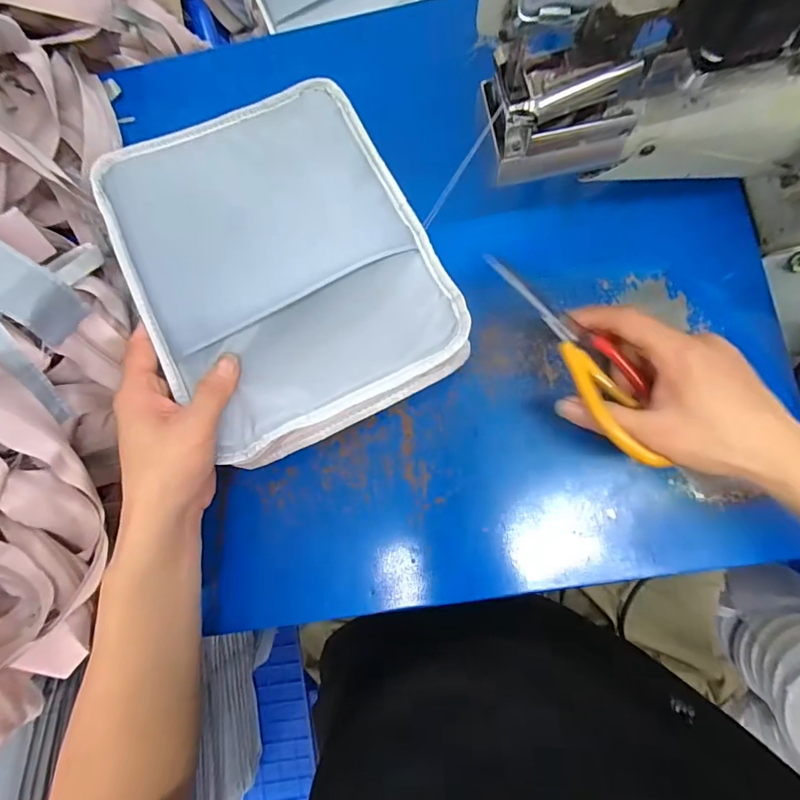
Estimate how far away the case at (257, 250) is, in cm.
37.4
